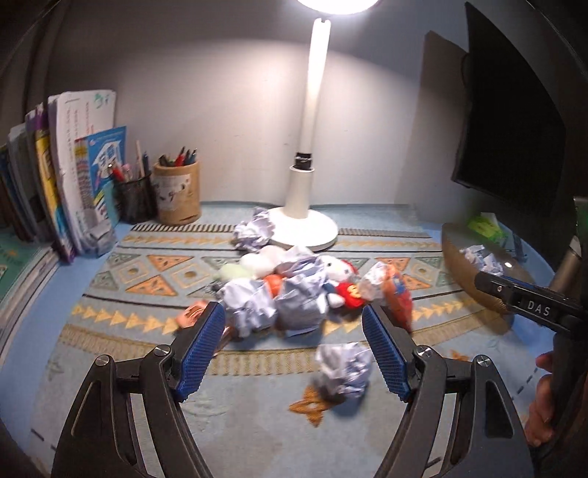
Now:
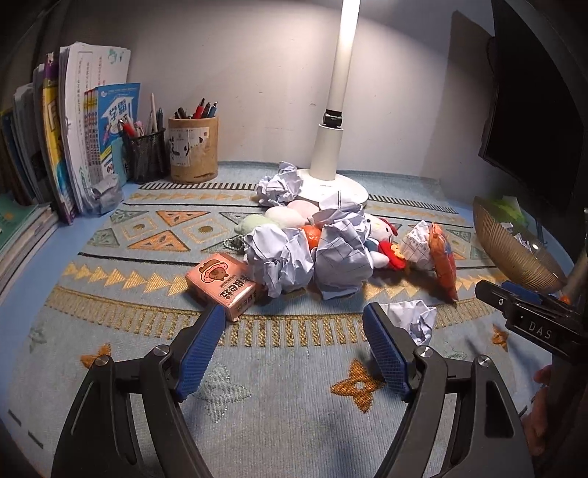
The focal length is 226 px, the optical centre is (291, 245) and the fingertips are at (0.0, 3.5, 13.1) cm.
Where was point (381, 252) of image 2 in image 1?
[338, 293]
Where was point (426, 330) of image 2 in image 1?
[363, 366]
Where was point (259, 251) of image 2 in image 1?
[230, 303]
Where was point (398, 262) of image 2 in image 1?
[354, 301]
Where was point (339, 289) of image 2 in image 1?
[300, 328]
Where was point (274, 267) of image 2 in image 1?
[242, 315]
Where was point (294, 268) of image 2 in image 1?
[258, 315]
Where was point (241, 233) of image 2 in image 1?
[219, 280]
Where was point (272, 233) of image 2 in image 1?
[240, 288]
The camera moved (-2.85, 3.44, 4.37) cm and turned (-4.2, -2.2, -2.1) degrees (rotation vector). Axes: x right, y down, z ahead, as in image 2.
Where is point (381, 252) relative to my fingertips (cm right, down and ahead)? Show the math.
In image 1: (338, 293)
Lens distortion: too large to triangulate
Depth ≈ 22.6 cm
Right of the camera ≈ 9.6 cm
Down from the camera ≈ 0.7 cm
Offset = (right, down, depth) - fingertips = (9.6, 0.7, 22.6) - (0.0, 3.5, 13.1) = (9.6, -2.8, 9.5) cm
Between the fingers? no
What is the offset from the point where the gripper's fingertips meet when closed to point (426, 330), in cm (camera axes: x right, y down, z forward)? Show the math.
In image 1: (363, 366)
Lens distortion: too large to triangulate
Depth ≈ 12.5 cm
Right of the camera ≈ 9.1 cm
Down from the camera ≈ 5.7 cm
Offset = (right, down, depth) - fingertips = (9.1, 5.7, 12.5) - (0.0, 3.5, 13.1) = (9.1, 2.2, -0.6) cm
Between the fingers? no
